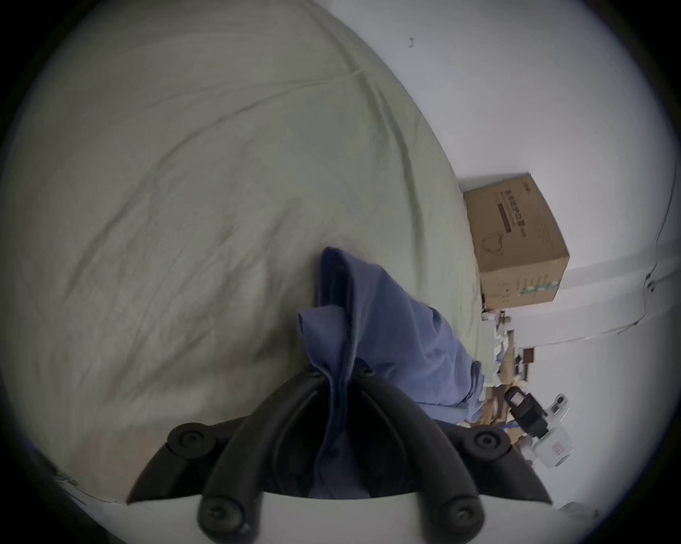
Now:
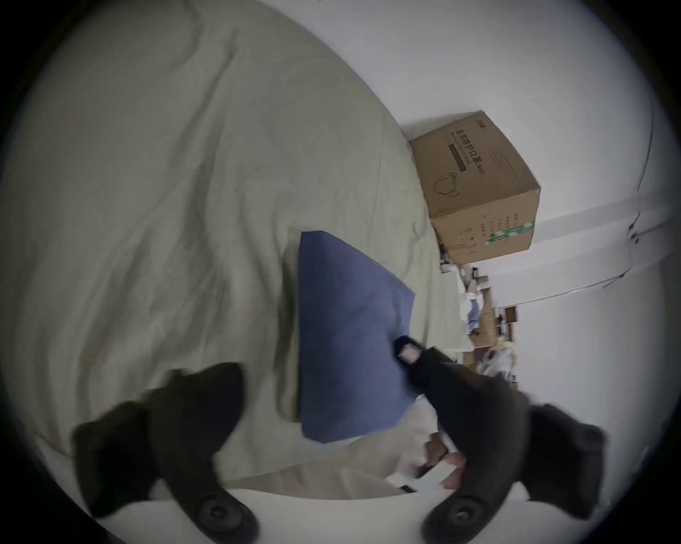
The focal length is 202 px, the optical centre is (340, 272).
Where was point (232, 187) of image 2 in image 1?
[431, 297]
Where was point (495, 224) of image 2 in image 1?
[528, 281]
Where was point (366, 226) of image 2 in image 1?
[460, 302]
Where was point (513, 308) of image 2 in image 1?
[531, 350]
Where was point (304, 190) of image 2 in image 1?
[446, 286]
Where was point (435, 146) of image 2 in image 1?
[486, 202]
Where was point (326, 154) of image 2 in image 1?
[447, 249]
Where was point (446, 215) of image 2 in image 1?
[491, 272]
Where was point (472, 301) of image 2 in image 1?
[501, 343]
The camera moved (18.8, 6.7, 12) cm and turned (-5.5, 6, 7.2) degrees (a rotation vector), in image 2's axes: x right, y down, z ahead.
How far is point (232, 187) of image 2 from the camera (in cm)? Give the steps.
Match in image 1: (431, 297)
Lens distortion: too large to triangulate
Depth by eye ≈ 14.7 cm
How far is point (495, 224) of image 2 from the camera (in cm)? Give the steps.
Match in image 1: (528, 281)
Lens distortion: too large to triangulate
Depth by eye ≈ 69.9 cm
